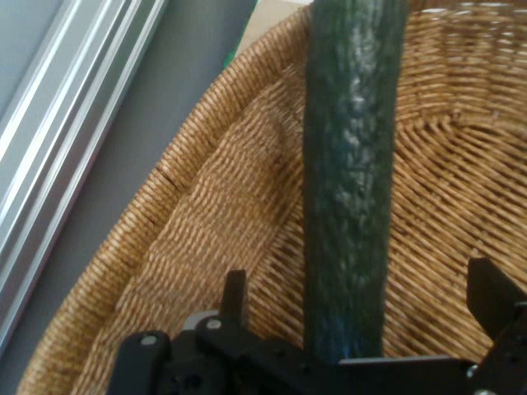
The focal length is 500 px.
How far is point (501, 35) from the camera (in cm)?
23.6
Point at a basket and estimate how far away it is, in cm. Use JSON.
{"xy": [216, 209], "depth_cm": 24.0}
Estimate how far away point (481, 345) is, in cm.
22.9
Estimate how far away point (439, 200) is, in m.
0.252
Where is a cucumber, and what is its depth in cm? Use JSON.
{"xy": [357, 34], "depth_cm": 19.5}
